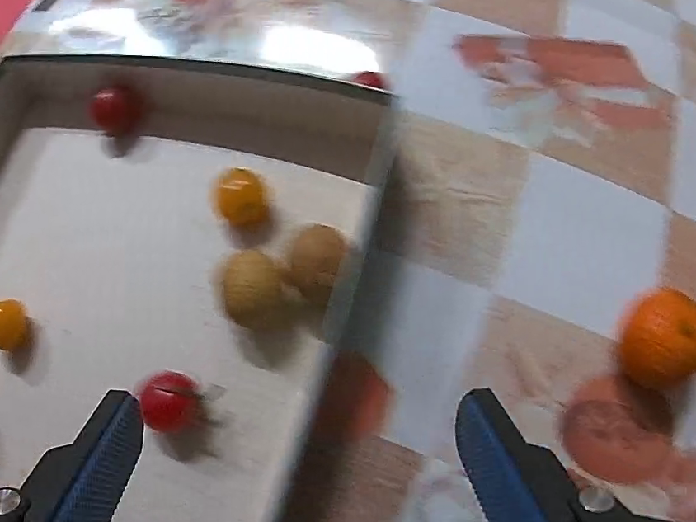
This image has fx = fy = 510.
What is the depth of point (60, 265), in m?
0.210
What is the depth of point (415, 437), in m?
0.168
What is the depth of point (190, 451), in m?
0.176
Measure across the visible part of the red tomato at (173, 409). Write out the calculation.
Real span ≈ 2.3 cm
Edge pixels: (161, 371), (181, 433)
Apparent span = √((181 - 161)² + (433 - 371)²) = 65 px
